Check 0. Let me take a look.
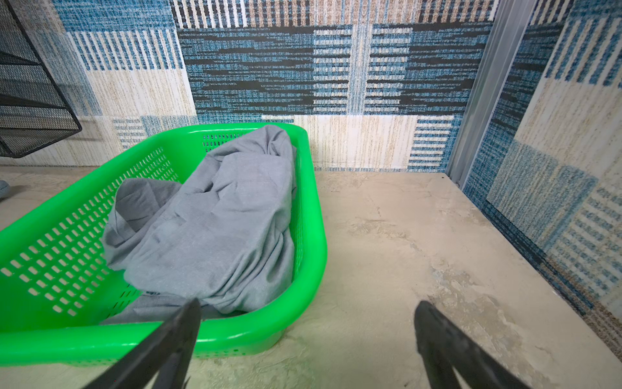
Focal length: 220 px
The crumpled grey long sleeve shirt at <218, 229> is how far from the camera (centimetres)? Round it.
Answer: 25 cm.
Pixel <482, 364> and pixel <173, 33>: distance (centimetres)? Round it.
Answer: 55 cm.
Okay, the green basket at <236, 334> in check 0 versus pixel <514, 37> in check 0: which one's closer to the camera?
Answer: The green basket at <236, 334> in check 0.
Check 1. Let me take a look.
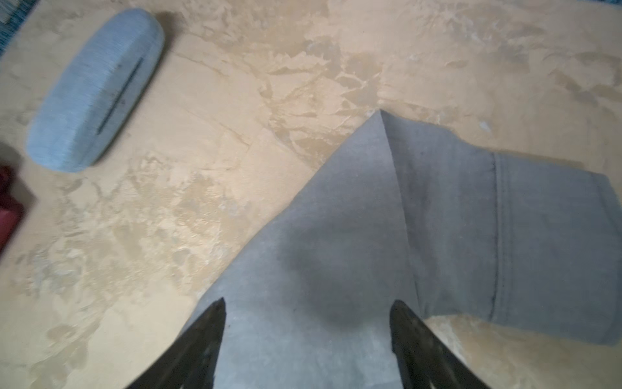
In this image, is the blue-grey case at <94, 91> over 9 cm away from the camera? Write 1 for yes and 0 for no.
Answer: 1
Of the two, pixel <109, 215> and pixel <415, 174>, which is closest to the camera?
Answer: Pixel <415, 174>.
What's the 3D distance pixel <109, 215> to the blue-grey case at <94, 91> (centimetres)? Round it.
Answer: 10 cm.
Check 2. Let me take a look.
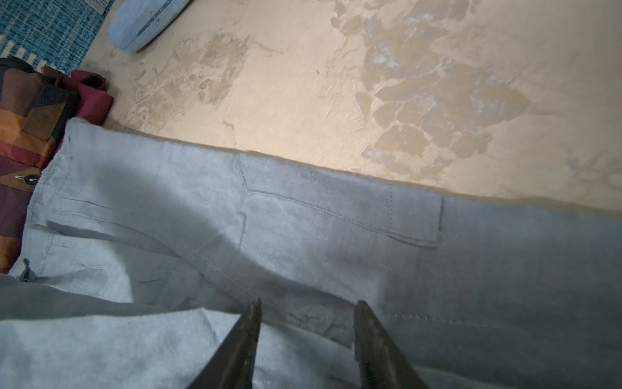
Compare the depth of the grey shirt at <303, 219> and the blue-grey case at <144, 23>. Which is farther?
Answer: The blue-grey case.
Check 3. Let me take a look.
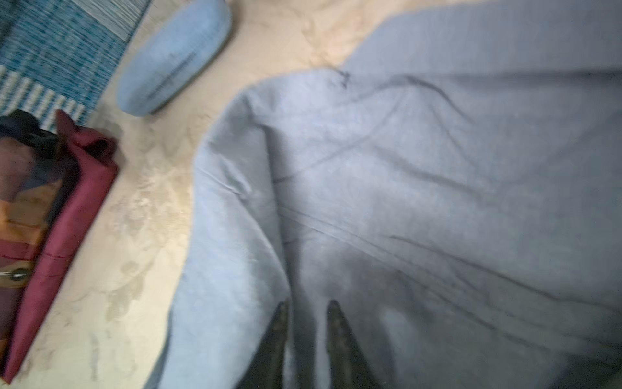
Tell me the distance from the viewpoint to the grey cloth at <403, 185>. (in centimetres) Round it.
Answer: 10 cm.
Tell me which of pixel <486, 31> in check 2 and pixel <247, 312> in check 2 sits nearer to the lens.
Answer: Pixel <247, 312> in check 2.
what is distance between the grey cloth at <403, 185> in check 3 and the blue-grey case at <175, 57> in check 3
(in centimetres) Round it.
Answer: 23 cm.
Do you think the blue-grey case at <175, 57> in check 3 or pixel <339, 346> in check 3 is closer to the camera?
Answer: Pixel <339, 346> in check 3.
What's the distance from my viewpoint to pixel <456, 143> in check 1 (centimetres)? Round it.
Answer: 15 cm.
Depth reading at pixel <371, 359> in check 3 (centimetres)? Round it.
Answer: 10 cm.
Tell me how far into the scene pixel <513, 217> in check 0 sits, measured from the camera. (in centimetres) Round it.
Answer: 35 cm.
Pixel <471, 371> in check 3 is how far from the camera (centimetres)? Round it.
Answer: 8 cm.
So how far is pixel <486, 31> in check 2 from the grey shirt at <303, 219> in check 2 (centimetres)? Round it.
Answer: 16 cm.
